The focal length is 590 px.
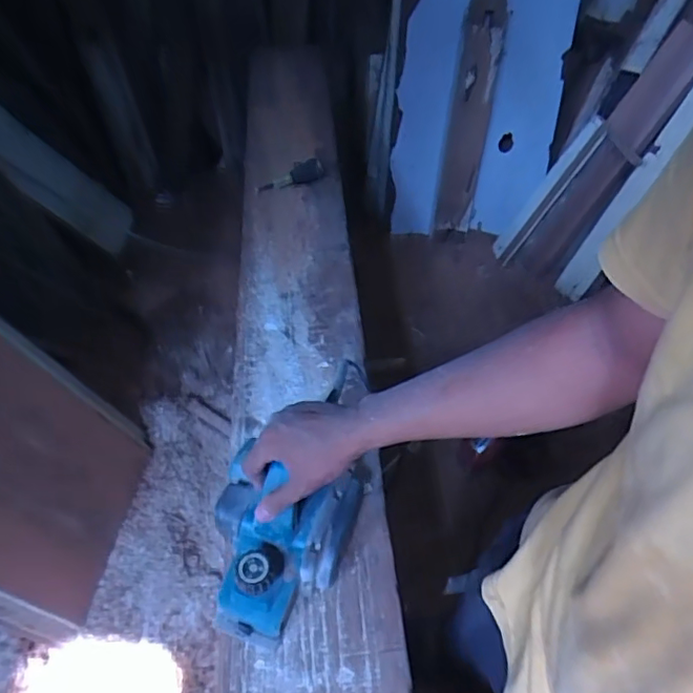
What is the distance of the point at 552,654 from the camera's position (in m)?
0.389

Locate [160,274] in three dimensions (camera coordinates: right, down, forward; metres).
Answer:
(-0.554, -0.214, 1.741)

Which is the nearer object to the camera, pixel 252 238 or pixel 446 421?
pixel 446 421

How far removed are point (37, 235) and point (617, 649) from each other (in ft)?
5.131

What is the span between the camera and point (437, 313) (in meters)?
2.080

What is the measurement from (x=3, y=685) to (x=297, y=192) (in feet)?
3.237

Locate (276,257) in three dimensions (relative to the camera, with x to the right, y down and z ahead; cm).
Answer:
(-12.6, -16.0, 105.4)

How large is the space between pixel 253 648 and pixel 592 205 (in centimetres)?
173.2

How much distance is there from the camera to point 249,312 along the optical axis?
3.191 feet

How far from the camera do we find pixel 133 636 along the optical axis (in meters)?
0.955

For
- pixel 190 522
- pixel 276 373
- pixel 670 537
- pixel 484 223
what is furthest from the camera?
pixel 484 223

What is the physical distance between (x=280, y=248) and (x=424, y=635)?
0.808 metres

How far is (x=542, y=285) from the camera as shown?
2094 mm

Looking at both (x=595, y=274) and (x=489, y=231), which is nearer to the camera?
(x=595, y=274)

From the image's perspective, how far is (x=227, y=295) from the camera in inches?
67.59

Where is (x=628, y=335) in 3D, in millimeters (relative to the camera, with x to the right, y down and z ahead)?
(189, -7, 392)

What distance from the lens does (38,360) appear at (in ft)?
3.501

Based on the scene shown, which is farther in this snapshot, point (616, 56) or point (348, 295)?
point (616, 56)

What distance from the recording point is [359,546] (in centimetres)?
70.2

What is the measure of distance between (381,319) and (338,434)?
1422mm

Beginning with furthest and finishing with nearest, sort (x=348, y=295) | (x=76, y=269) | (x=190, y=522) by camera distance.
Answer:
(x=76, y=269)
(x=190, y=522)
(x=348, y=295)

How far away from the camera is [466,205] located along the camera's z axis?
86.62 inches

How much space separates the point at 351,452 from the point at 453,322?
5.138 ft
